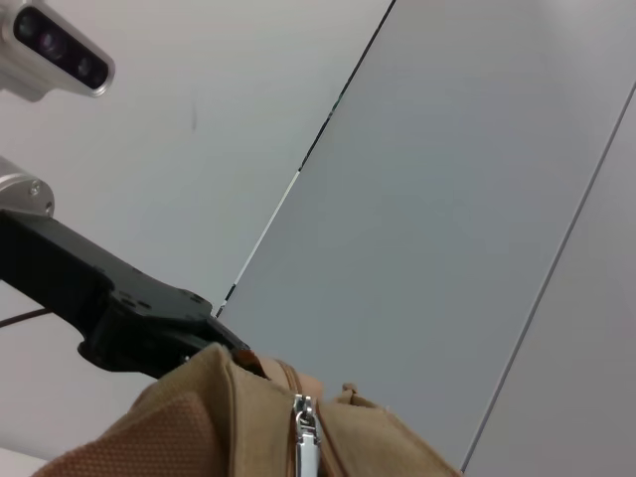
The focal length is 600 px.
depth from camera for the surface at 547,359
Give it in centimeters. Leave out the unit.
50.6

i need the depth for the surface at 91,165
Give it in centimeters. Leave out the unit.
67.5

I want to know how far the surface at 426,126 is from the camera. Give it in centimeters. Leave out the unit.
73.1

